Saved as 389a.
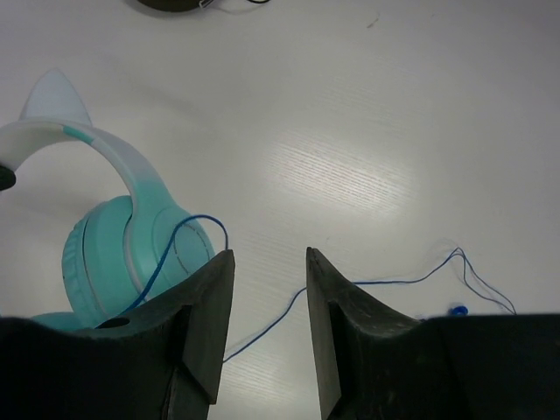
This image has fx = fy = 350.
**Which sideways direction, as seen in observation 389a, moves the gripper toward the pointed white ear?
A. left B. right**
A. left

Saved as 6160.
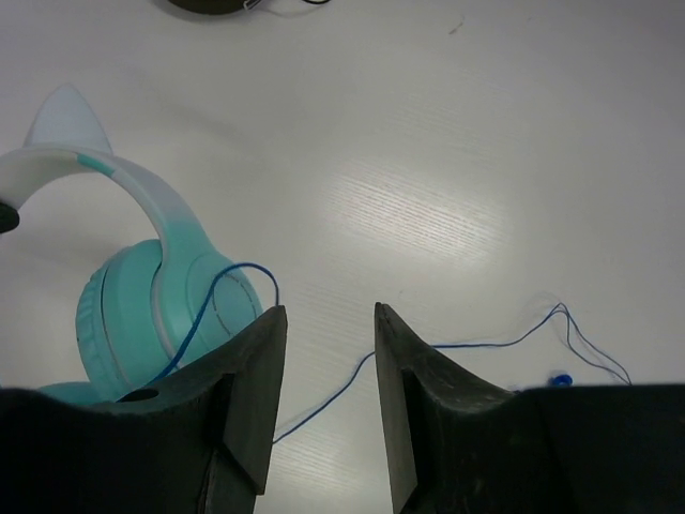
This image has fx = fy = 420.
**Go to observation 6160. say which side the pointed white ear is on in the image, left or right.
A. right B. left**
B. left

